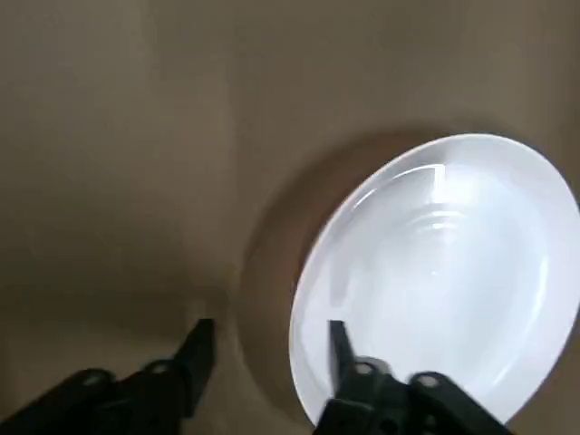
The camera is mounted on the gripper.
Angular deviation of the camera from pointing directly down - 21 deg
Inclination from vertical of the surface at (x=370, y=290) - 86 deg
